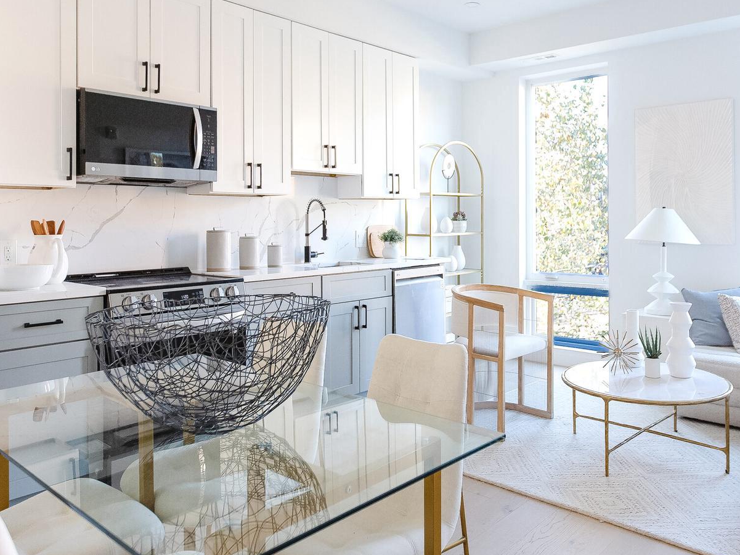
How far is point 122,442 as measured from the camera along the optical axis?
168cm

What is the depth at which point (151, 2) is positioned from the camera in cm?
335

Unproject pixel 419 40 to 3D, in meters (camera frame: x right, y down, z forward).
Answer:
(0.38, -1.81, 4.86)

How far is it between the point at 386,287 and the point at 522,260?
5.58 ft

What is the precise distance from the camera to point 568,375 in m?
3.32

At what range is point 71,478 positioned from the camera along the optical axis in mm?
1476

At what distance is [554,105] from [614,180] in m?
0.91

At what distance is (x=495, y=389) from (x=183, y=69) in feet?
9.67

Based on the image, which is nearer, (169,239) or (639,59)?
(169,239)

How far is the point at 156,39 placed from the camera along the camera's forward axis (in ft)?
11.1

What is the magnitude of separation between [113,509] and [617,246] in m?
4.38

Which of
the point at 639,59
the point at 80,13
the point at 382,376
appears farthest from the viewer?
the point at 639,59

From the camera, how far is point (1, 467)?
1953 millimetres

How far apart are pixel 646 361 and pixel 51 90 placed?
310 centimetres

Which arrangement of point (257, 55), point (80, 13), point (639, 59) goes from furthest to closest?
point (639, 59)
point (257, 55)
point (80, 13)

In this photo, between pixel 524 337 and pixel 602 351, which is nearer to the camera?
pixel 524 337

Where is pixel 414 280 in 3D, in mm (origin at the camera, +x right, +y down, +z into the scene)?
(321, 15, 4580)

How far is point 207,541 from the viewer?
117 cm

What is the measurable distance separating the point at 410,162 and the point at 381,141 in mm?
342

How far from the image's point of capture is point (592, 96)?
5.09 meters

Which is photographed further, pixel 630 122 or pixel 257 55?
pixel 630 122

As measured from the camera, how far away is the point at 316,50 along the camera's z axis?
414 cm

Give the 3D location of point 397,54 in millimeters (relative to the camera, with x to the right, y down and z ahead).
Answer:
(210, -1648, 4714)
